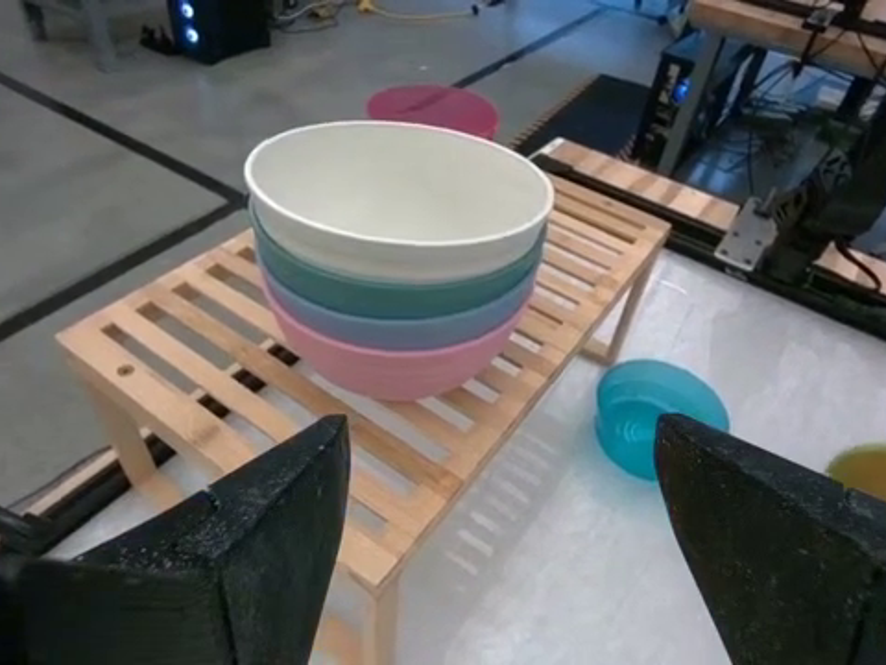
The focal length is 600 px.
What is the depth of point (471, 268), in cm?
25.6
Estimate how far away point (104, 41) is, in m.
3.13
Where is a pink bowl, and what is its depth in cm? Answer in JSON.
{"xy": [384, 375], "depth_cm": 29.5}
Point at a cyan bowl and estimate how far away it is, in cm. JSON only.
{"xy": [648, 388], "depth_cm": 53.6}
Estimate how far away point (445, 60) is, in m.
3.61
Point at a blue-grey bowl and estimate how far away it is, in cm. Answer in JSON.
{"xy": [368, 298], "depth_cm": 25.7}
